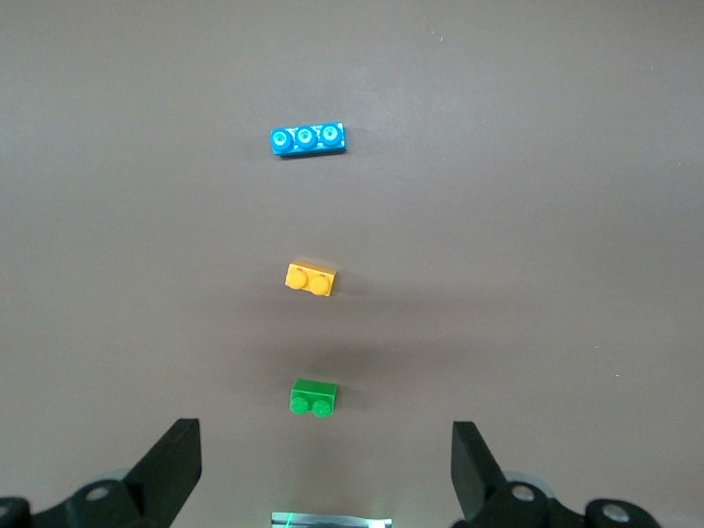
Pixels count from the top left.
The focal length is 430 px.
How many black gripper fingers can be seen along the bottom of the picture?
There are two black gripper fingers.
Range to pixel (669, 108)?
55.4 cm
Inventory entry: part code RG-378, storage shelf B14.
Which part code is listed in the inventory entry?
RG-378
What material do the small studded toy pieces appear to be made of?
Shiny plastic
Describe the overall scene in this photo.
Blue, yellow and green toy bricks lie spaced out in a rough line on a plain grey surface. Two black gripper fingers reach in from the bottom corners, and part of a pale, shiny object shows at the bottom edge between them.
